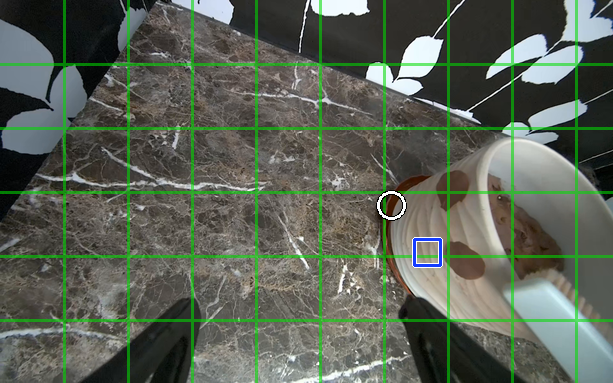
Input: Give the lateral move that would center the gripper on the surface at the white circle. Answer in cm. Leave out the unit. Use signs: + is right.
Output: 15.0
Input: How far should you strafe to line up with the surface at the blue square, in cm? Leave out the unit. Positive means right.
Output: 15.1
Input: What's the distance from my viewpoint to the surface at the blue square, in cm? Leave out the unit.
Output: 25.4
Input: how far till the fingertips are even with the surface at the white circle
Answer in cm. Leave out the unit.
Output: 24.1
